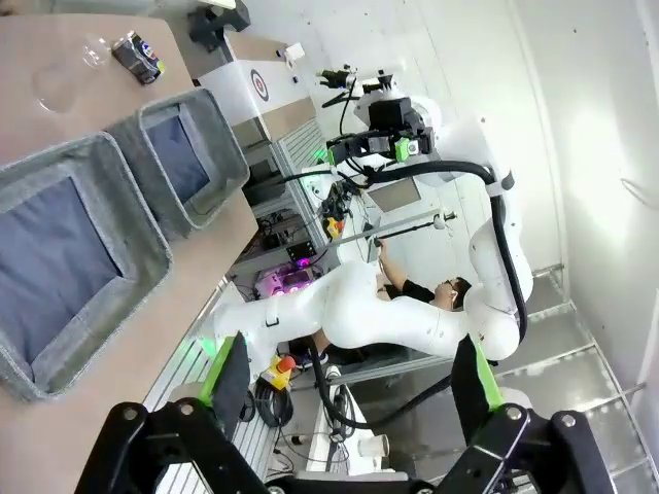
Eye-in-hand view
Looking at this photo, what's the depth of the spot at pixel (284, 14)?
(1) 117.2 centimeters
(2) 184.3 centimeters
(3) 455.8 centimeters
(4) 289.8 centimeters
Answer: (4) 289.8 centimeters
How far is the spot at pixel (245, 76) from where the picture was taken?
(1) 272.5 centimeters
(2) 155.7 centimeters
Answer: (2) 155.7 centimeters
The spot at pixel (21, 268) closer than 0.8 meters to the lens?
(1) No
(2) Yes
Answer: (2) Yes
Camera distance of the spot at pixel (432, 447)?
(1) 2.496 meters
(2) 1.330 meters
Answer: (1) 2.496 meters
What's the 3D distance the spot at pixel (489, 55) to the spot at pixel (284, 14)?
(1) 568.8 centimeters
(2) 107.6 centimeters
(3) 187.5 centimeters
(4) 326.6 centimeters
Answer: (3) 187.5 centimeters
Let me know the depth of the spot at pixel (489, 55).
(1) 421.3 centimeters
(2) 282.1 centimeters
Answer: (2) 282.1 centimeters
